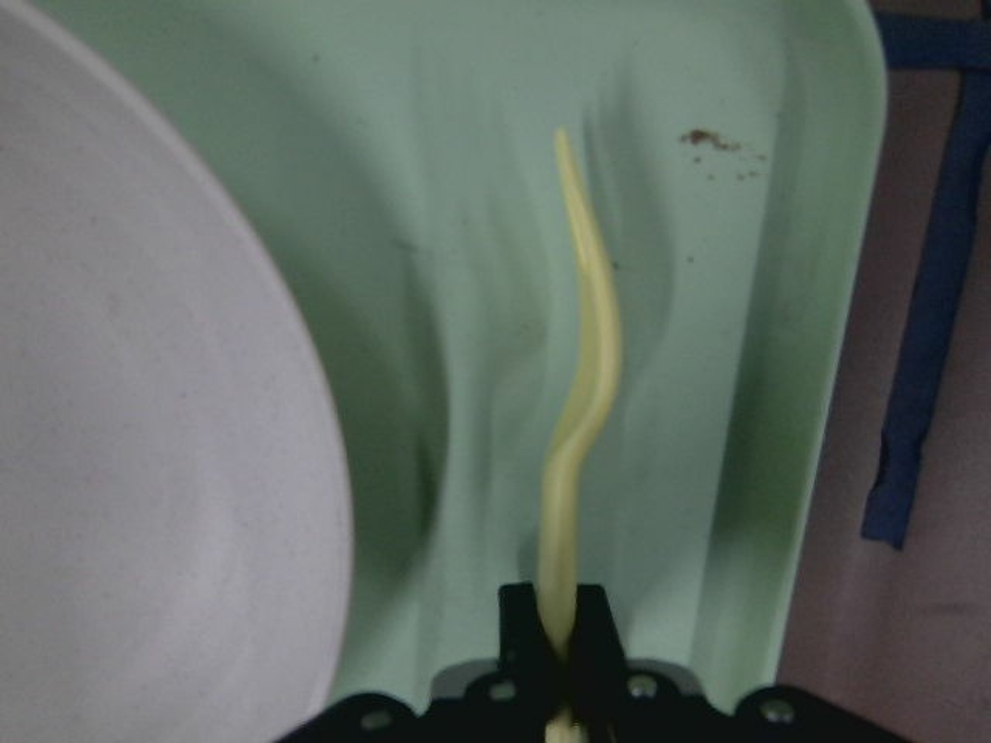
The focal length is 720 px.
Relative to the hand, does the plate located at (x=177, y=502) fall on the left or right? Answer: Should be left.
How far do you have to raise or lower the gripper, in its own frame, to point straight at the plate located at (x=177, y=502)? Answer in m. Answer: Jog 0.030 meters up.
